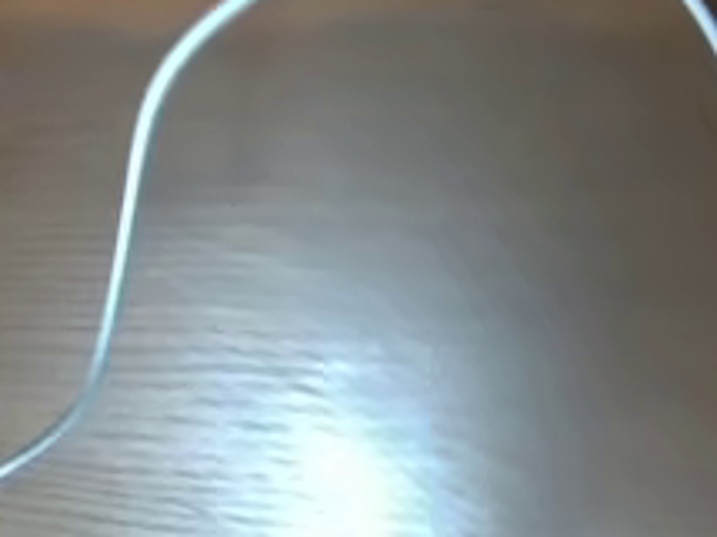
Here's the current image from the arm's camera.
From the camera, how far is the point at (368, 258)? Round it. Reply in plain English. -> The camera is separated from the point at (368, 258) by 27 cm.
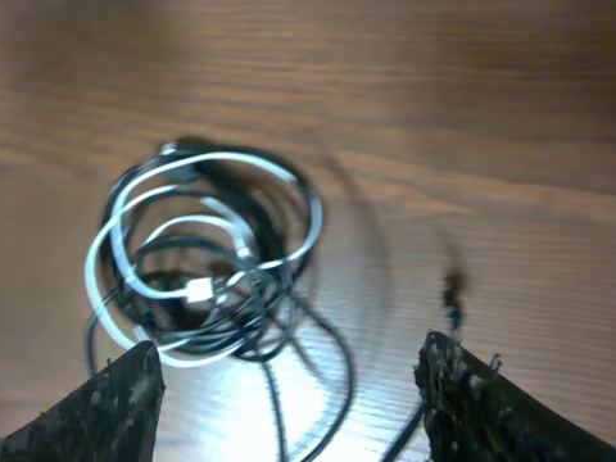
From the camera, how far is the point at (50, 271)? Round it. Reply in plain English. -> The camera is separated from the point at (50, 271) by 32 cm.
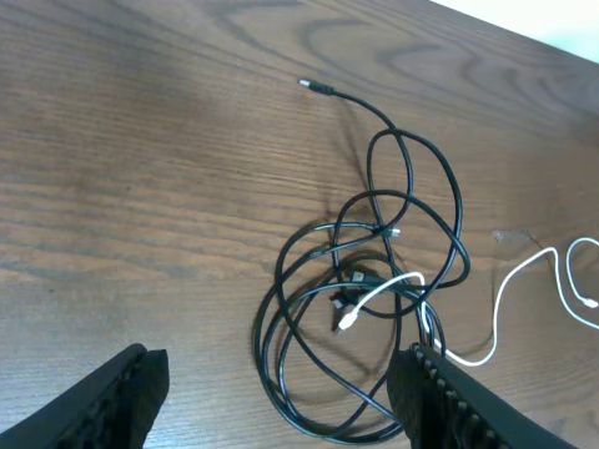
From the camera, how far is the point at (497, 351)? Round it. Reply in plain English. -> The camera is separated from the point at (497, 351) by 47 cm.
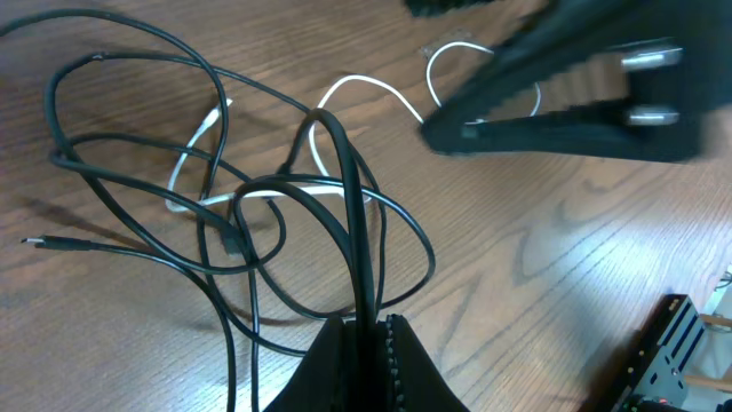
From the camera, how far is the point at (78, 357)? Round it. Reply in plain English. -> The camera is separated from the point at (78, 357) by 23 cm.
